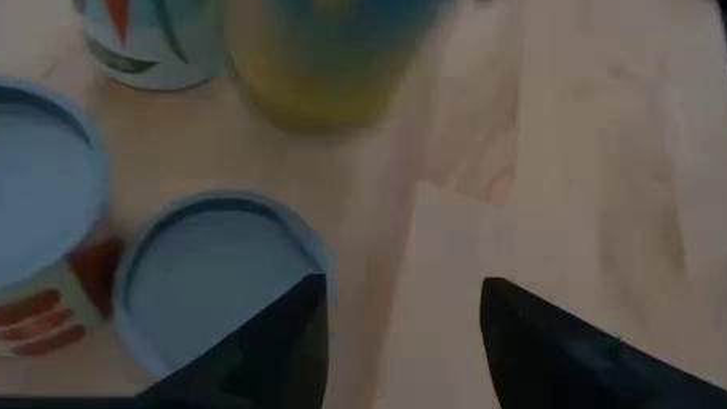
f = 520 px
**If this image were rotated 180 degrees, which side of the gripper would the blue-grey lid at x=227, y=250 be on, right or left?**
Right.

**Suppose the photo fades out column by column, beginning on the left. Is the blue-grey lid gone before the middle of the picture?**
Yes.

